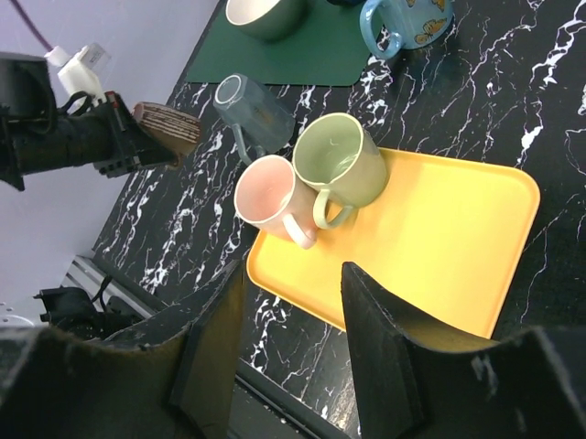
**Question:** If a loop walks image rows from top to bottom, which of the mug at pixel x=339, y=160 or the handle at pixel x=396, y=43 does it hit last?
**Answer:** the mug

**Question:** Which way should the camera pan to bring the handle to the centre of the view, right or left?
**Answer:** right

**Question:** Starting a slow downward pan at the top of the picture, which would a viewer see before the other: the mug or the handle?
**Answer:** the handle

